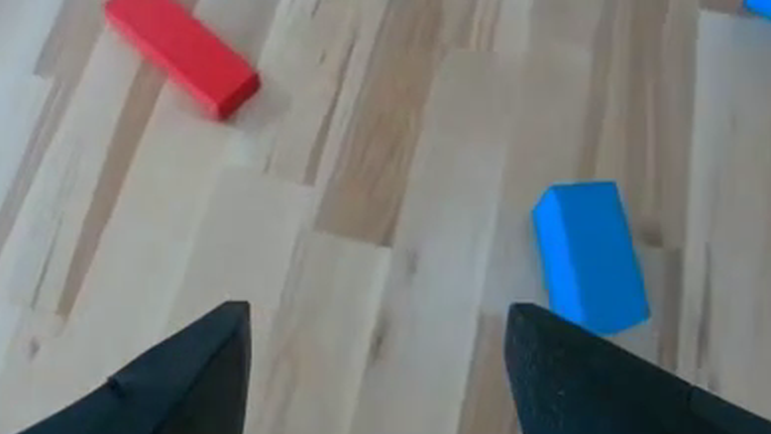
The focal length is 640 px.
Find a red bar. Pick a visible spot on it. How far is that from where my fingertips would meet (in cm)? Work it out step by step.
Where the fingertips would meet: at (391, 336), depth ~ 11.0 cm
Red bar: at (181, 48), depth ~ 32.5 cm
Forward = object depth - fingertip depth = 32.5 - 11.0 = 21.5 cm
Right of the fingertips ~ -8.6 cm
Down from the fingertips ~ -10.8 cm
Straight-line distance = sqrt(forward**2 + right**2 + down**2) = sqrt(21.5**2 + (-8.6)**2 + (-10.8)**2) = 25.6 cm
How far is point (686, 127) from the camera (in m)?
0.32
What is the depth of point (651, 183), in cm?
30.9
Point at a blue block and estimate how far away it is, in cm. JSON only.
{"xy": [589, 254], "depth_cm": 26.5}
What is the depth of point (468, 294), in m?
0.29
